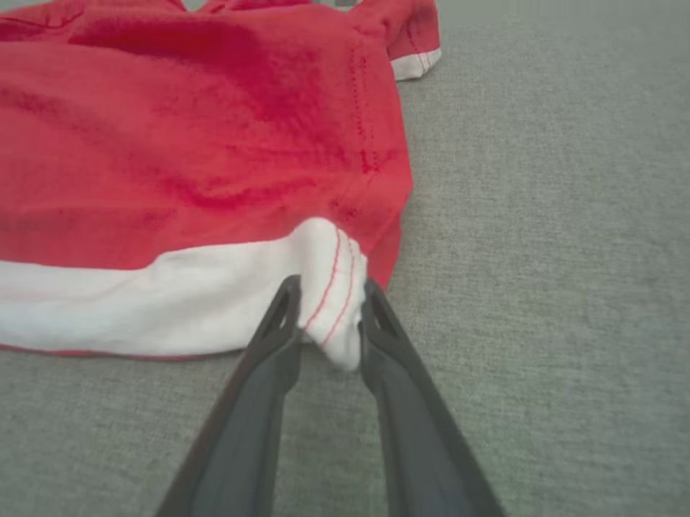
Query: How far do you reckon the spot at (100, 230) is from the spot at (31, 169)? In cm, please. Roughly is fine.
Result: roughly 4 cm
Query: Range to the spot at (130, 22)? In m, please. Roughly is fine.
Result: roughly 0.15 m
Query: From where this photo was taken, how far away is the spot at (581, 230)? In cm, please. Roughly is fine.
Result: roughly 13 cm
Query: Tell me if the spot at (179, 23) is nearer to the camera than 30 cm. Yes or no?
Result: yes
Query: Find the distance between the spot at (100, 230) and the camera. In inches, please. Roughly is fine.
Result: roughly 5 in
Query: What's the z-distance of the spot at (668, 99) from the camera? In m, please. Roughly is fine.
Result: roughly 0.17 m
